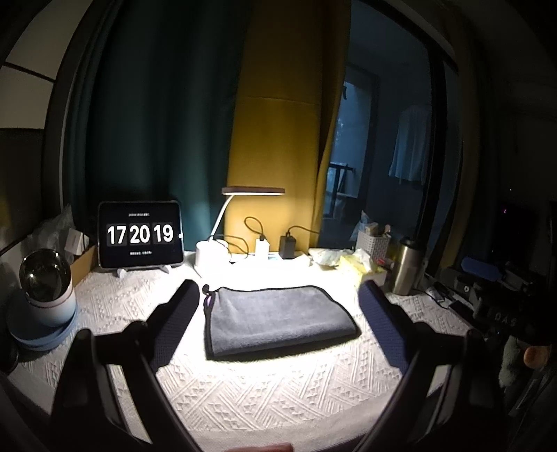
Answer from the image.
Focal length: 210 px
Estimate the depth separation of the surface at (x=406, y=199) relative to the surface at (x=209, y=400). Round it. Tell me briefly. Estimated 163 cm.
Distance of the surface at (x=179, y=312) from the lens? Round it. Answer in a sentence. The camera is 8 cm from the surface at (x=179, y=312).
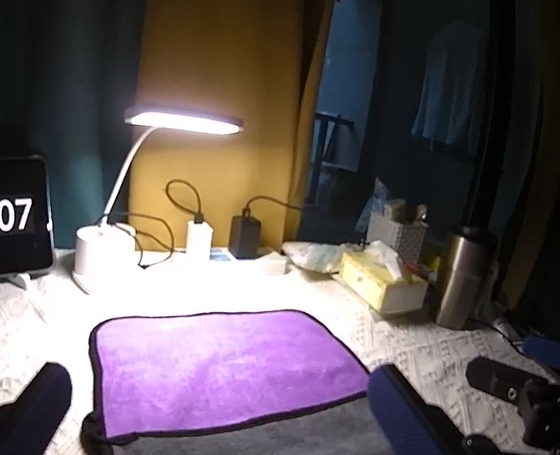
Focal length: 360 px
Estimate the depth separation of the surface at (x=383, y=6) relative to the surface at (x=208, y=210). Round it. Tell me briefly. Estimated 157 cm.
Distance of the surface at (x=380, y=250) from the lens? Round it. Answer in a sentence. The camera is 57 cm from the surface at (x=380, y=250).
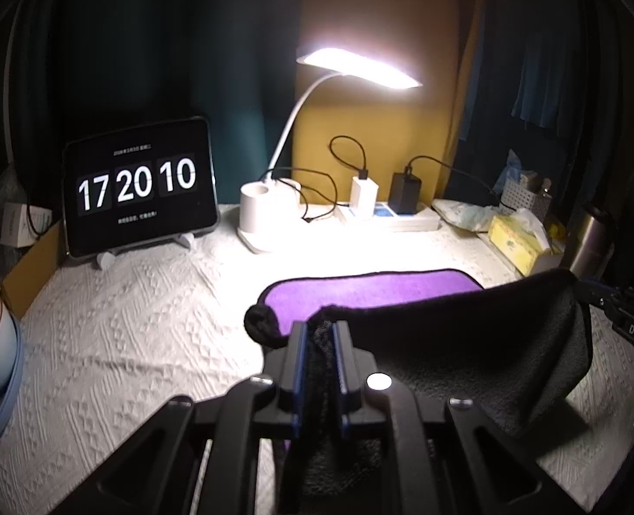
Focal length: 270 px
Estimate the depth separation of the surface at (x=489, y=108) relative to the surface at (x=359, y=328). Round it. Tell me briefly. Estimated 147 cm.
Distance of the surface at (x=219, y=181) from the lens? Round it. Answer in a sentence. The camera is 42 cm from the surface at (x=219, y=181).
